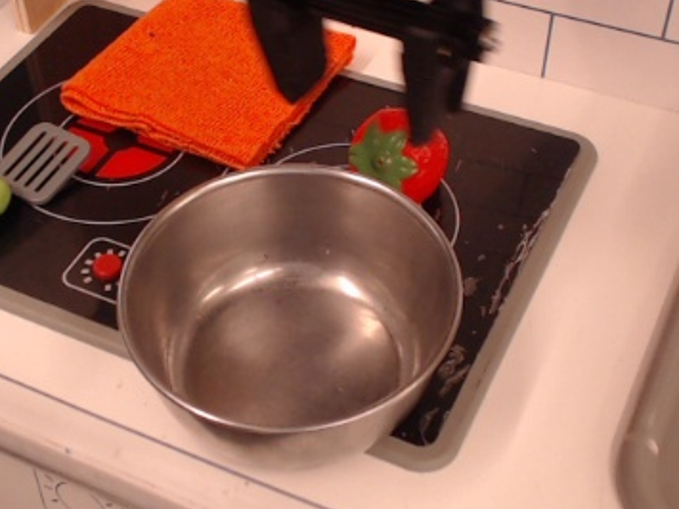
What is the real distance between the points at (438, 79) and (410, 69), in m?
0.010
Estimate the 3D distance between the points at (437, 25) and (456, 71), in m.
0.037
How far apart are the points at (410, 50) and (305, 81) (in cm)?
7.0
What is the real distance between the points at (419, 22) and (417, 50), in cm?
0.9
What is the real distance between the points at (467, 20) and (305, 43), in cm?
7.9
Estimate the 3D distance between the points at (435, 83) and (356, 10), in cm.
3.9
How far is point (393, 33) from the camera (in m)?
0.389
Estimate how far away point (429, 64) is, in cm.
37.4
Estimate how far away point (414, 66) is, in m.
0.379
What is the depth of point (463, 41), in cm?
37.2
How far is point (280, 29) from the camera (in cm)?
41.3
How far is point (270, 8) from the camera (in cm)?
40.4
